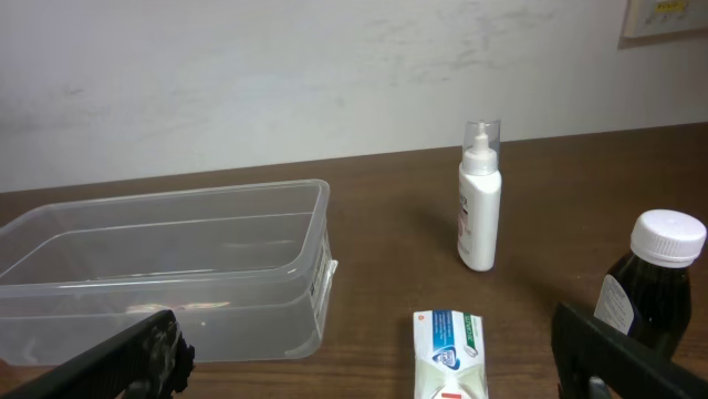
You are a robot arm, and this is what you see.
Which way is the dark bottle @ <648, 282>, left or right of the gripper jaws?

Right

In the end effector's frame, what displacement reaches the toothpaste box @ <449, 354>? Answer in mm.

Right by 64 mm; down by 120 mm; forward by 100 mm

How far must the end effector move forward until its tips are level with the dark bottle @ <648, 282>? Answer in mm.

97 mm

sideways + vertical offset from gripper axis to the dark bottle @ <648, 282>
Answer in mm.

Right by 172 mm; down by 59 mm

